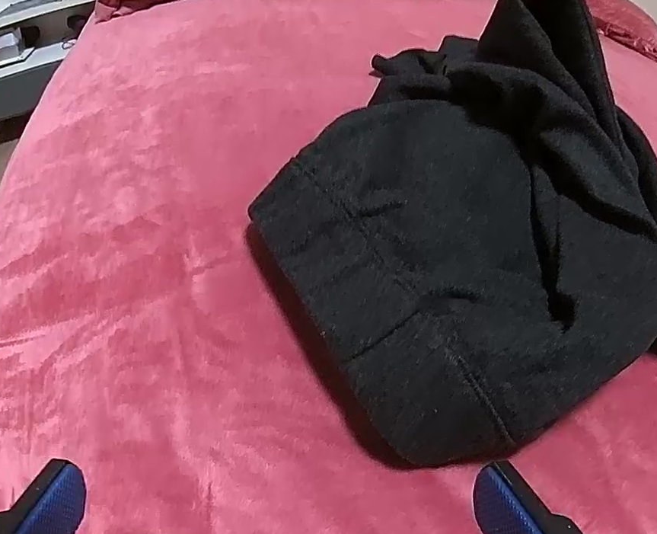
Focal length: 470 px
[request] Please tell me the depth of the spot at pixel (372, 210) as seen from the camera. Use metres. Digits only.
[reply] 0.266
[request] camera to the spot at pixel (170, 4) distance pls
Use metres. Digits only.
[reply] 0.845
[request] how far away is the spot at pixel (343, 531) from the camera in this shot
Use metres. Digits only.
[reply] 0.195
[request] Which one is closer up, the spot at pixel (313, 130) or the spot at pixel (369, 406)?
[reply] spot at pixel (369, 406)
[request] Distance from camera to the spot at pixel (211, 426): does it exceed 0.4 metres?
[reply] no
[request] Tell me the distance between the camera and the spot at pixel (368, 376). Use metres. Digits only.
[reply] 0.221
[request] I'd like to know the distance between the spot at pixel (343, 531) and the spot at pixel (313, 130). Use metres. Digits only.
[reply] 0.350
